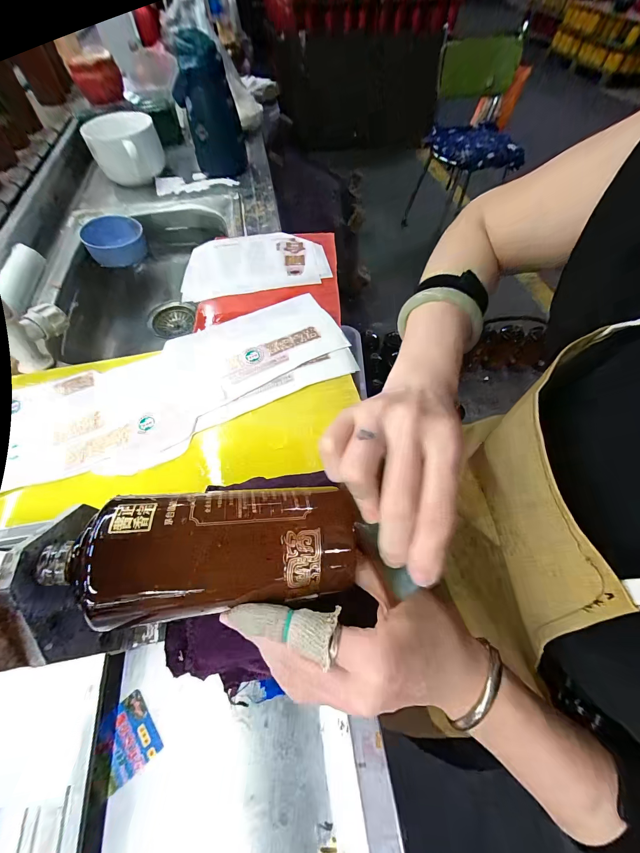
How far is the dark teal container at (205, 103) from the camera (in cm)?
63.2
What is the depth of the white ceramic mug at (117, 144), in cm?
66.6
